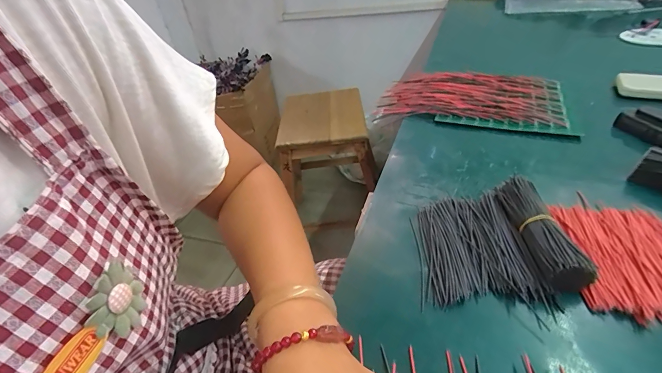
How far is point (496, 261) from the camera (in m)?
0.33
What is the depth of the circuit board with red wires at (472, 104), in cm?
59.9
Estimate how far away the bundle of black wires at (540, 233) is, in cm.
32.5
